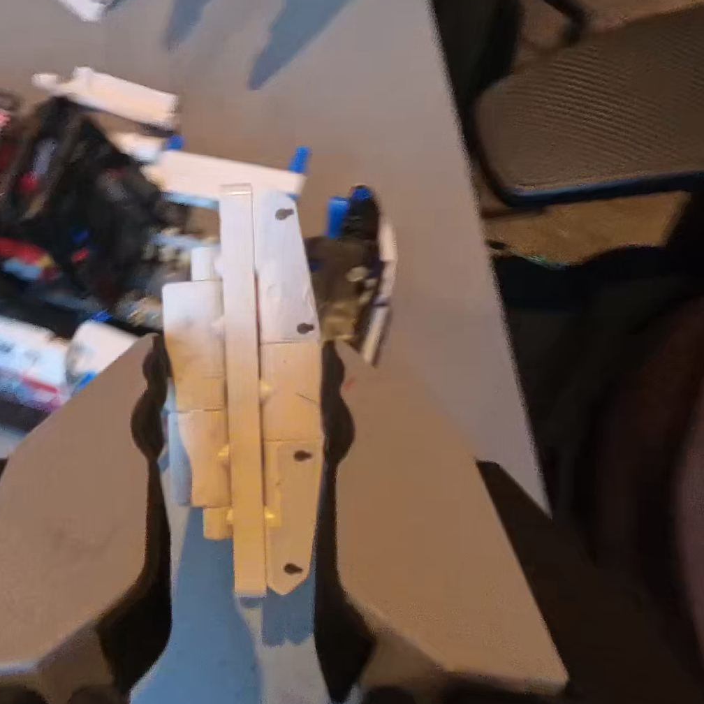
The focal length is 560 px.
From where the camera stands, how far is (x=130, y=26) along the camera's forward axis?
0.298 m

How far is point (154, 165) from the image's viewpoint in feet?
0.680

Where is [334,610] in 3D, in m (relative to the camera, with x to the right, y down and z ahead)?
(-0.003, 0.033, 0.070)

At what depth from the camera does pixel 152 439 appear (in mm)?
99

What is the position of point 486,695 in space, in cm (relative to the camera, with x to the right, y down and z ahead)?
(1.4, 3.8, 6.2)

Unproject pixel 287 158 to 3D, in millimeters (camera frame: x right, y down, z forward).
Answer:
(-34, -89, 271)

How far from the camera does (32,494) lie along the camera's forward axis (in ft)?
0.252

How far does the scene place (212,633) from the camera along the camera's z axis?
0.186 metres

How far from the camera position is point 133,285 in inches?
7.88

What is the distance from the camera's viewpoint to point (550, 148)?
29.0 centimetres

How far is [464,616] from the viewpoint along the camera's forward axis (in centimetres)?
7.0

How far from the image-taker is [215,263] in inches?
5.48

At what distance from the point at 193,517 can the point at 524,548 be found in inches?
5.93
